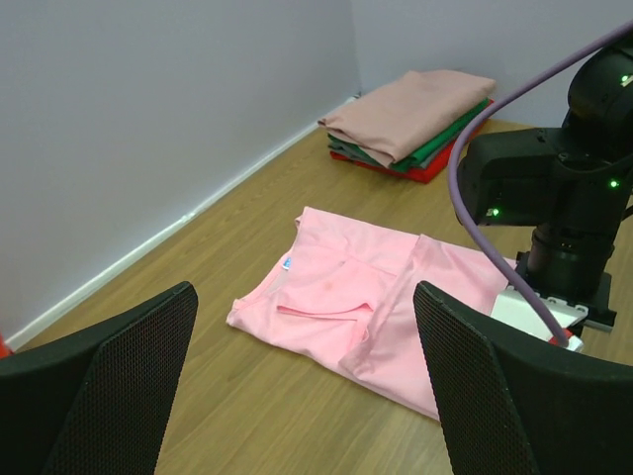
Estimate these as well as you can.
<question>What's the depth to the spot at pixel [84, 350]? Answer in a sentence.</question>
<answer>The spot at pixel [84, 350] is at a depth of 8.2cm.</answer>
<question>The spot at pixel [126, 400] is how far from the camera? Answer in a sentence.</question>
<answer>The z-distance from the camera to the spot at pixel [126, 400] is 9.6cm.</answer>
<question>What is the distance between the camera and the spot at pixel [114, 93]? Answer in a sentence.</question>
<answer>The camera sees the spot at pixel [114, 93] at a depth of 57.2cm.</answer>
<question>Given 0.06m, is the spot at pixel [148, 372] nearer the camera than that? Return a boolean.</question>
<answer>false</answer>
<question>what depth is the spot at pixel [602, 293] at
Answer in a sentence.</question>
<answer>The estimated depth of the spot at pixel [602, 293] from the camera is 31.9cm.</answer>
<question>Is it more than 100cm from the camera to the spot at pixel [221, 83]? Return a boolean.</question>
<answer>false</answer>
